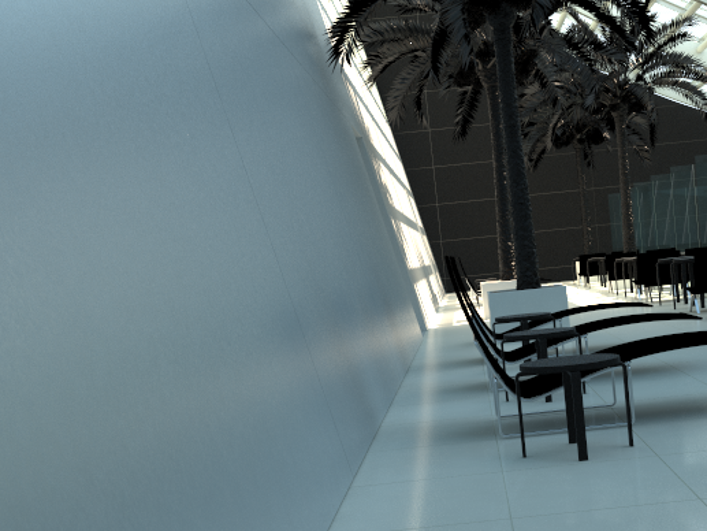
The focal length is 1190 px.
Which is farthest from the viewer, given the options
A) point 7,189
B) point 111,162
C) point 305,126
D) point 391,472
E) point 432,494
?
point 305,126

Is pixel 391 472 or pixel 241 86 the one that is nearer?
pixel 391 472

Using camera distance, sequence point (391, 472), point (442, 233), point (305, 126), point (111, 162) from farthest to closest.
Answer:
1. point (442, 233)
2. point (305, 126)
3. point (391, 472)
4. point (111, 162)

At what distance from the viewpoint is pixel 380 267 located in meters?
13.9

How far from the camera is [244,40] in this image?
839cm

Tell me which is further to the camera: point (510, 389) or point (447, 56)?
point (447, 56)

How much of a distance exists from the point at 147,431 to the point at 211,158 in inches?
101

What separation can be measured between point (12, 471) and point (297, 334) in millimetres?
3936

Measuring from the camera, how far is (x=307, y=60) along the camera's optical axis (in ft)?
44.1

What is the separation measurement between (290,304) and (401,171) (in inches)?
1164

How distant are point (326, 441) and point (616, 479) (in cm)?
145

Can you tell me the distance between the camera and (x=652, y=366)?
10.4 m

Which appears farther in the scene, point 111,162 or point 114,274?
point 111,162

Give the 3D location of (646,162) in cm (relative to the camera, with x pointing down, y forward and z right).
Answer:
(-316, 3622, 892)

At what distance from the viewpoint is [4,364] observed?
248 cm

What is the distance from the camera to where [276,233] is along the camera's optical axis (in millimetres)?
6778

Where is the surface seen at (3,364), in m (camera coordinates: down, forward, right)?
(0.20, 2.47, -0.70)

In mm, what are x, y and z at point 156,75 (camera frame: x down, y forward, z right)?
(-747, 5031, -779)

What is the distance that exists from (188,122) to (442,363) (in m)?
8.13

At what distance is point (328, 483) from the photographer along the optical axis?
5.61 m

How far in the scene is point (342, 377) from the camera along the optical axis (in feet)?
24.3

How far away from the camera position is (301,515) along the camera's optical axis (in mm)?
4751

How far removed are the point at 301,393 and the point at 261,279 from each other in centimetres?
57
